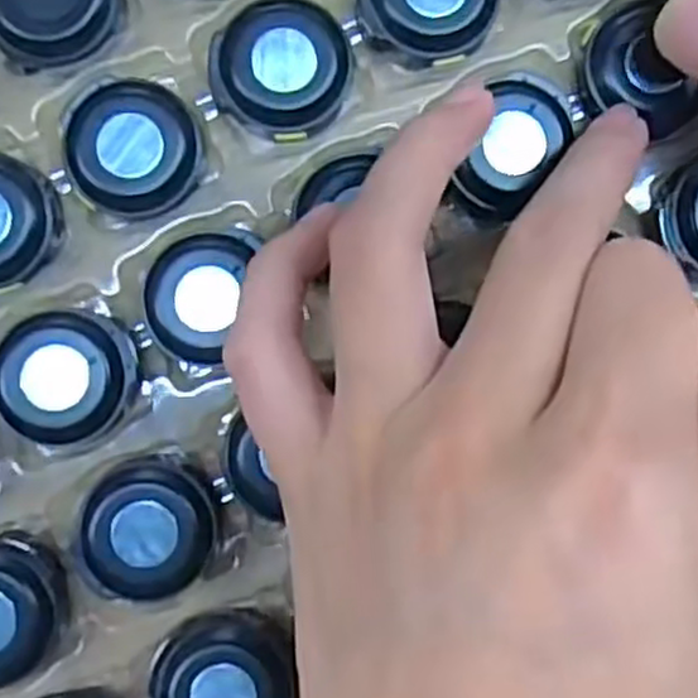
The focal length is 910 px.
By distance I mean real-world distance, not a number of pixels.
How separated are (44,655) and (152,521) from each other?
37 mm

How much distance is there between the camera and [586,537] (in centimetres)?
13.1

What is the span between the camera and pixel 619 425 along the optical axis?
13.3 centimetres

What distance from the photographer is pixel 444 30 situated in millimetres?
196

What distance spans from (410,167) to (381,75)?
55mm

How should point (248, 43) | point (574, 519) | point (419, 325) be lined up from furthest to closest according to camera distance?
point (248, 43)
point (419, 325)
point (574, 519)

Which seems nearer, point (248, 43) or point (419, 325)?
point (419, 325)

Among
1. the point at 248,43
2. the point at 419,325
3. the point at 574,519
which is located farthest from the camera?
the point at 248,43

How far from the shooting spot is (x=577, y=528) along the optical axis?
131mm

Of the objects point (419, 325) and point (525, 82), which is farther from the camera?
point (525, 82)

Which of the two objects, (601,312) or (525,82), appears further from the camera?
(525,82)

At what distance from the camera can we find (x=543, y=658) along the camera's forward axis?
134mm

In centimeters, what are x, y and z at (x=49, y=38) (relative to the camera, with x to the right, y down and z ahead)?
(-6.4, -6.6, 19.1)

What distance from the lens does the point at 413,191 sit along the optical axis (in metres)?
0.159

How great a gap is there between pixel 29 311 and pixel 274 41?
0.258 ft

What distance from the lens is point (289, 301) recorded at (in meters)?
0.169

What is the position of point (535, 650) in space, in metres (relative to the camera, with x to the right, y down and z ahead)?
(0.027, 0.044, 0.134)

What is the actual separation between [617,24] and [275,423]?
117 mm

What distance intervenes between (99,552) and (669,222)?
0.468 ft

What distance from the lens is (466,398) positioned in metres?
0.144

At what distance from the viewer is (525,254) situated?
0.523 ft

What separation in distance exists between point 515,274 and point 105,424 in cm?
9.4

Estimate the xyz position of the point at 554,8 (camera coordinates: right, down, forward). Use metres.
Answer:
(0.048, -0.080, 0.209)
